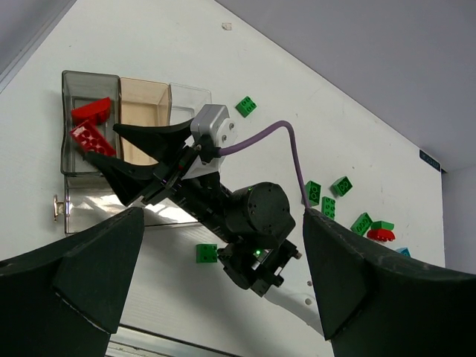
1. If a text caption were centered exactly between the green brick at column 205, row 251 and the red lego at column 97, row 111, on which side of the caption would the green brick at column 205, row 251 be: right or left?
Right
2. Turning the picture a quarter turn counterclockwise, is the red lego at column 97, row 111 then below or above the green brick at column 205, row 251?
Below
